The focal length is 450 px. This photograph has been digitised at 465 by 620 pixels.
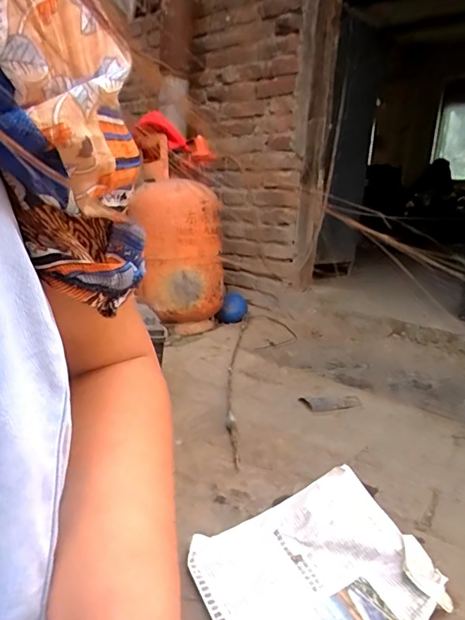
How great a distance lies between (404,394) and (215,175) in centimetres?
116.4

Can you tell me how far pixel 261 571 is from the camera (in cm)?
56.7

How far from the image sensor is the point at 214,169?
1860 mm

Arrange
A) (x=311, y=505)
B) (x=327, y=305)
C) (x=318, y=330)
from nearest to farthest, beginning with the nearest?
(x=311, y=505) < (x=318, y=330) < (x=327, y=305)

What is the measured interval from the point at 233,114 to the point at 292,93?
0.26 meters

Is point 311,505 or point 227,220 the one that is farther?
point 227,220

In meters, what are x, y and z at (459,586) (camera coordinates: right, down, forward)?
(0.288, 0.351, 0.573)

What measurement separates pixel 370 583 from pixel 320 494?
121 mm

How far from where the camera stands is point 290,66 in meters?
1.69

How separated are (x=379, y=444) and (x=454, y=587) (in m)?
0.34

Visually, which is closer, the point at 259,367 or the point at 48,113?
the point at 48,113

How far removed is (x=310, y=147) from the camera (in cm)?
172.2

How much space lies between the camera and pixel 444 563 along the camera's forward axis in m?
0.61

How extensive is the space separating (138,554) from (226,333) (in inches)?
54.57

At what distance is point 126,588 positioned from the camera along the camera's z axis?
17.9 centimetres

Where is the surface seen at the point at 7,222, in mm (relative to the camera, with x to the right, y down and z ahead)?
(-90, -35, 179)

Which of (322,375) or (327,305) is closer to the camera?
(322,375)

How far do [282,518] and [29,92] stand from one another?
1.999 feet

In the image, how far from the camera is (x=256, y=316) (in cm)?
177.2

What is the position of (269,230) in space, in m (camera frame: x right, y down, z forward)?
(0.143, -0.306, 1.742)

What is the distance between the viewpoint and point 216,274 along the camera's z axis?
1522 millimetres

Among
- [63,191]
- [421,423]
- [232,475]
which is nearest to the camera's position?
[63,191]

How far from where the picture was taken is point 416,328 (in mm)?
1401
